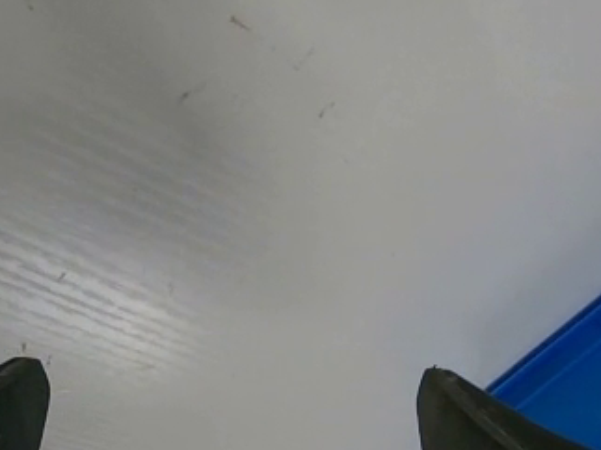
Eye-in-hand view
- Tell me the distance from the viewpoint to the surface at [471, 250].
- Roughly 328 mm.
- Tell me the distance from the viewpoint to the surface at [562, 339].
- Roughly 395 mm.
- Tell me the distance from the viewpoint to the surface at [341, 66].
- Roughly 245 mm.
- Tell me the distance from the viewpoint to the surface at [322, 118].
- Roughly 251 mm.
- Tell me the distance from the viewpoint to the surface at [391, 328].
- Roughly 327 mm.
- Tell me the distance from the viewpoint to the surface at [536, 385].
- Roughly 385 mm.
